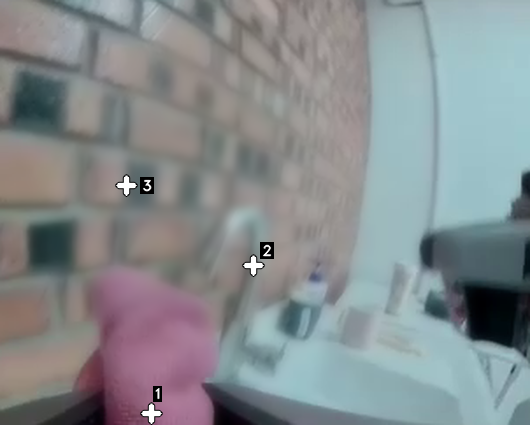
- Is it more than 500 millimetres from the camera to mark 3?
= No
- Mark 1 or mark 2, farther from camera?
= mark 2
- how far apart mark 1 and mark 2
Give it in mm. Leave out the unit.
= 305
